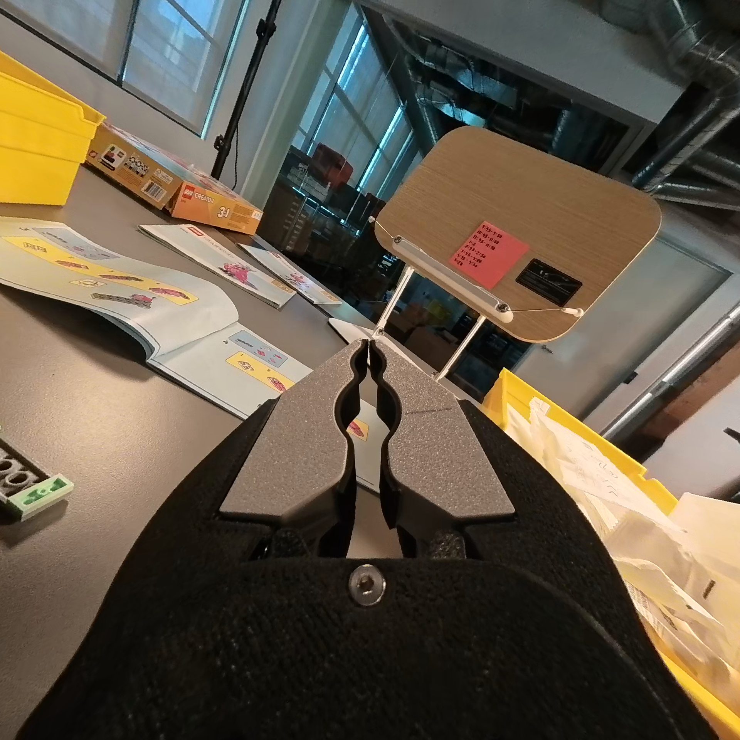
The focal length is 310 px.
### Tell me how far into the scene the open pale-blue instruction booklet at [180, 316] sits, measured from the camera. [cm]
24 cm

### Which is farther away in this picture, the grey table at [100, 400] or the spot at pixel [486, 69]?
the spot at pixel [486, 69]

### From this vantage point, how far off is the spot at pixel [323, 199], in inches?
155 in

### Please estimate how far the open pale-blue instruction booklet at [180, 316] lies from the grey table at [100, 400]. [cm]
9 cm

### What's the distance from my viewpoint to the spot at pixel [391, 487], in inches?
3 in

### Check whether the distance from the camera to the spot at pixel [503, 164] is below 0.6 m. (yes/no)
yes

